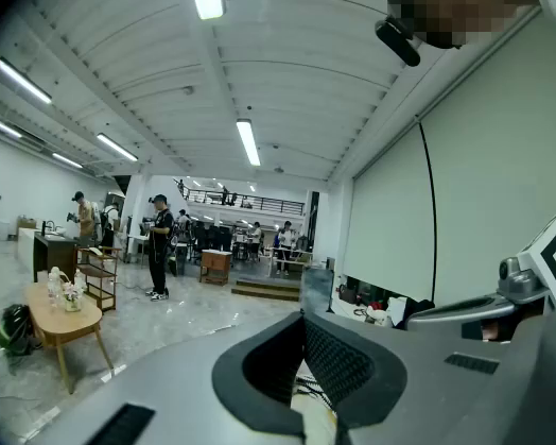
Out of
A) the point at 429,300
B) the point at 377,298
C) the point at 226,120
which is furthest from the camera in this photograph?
the point at 226,120

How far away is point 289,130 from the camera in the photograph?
2.29 m

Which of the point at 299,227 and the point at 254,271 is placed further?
the point at 299,227

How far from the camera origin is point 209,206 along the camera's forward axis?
529.3cm

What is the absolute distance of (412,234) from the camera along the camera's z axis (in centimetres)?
120.9

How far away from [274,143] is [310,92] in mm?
1226

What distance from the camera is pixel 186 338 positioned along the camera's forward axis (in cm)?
133.0

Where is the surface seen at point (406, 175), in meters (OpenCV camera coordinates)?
(1.343, -0.524, 1.355)

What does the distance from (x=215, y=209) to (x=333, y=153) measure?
413.5 cm

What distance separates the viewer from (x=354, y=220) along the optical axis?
2466 millimetres

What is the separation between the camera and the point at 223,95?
1570 mm

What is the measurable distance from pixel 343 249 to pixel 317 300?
992 mm

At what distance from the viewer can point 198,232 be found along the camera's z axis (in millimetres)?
4203

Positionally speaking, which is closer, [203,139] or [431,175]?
[431,175]

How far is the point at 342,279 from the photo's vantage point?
2484 millimetres

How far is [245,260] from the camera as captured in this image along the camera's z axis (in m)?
5.26

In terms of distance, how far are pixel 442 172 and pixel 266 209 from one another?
4.85m

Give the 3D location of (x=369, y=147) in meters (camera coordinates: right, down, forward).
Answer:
(1.210, -1.049, 1.862)

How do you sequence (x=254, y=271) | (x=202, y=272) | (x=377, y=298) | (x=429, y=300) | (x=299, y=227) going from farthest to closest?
(x=299, y=227) → (x=254, y=271) → (x=202, y=272) → (x=377, y=298) → (x=429, y=300)

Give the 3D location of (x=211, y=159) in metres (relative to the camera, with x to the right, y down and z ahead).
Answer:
(-1.562, -1.465, 3.582)

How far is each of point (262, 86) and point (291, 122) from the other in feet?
2.22

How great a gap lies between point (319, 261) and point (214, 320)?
256.3 cm

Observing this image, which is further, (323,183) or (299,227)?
(299,227)
